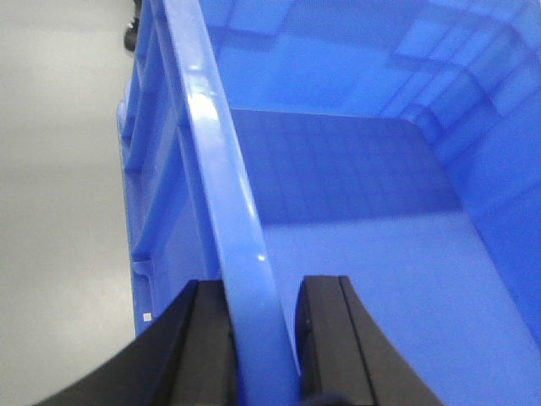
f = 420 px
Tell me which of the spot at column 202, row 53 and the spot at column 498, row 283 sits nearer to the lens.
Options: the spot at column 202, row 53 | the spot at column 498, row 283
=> the spot at column 202, row 53
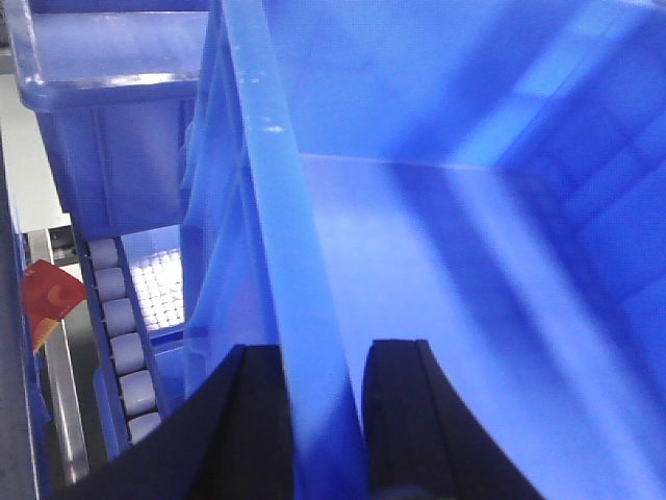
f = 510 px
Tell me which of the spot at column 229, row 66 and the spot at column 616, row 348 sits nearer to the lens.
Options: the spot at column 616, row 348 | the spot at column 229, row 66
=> the spot at column 229, row 66
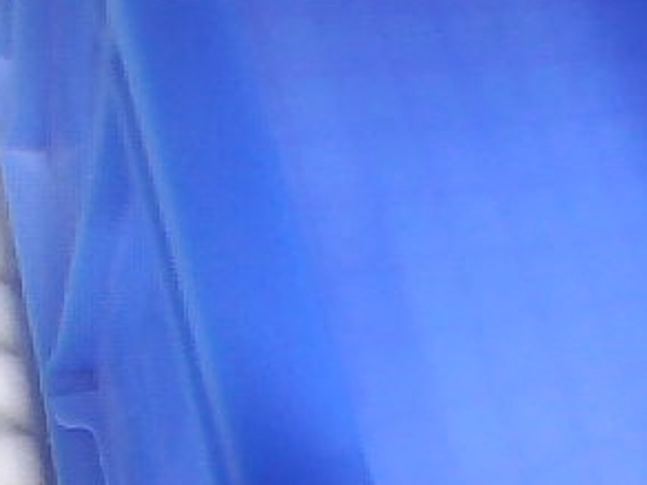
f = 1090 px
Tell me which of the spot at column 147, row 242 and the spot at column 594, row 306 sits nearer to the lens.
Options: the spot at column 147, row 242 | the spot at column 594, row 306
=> the spot at column 147, row 242
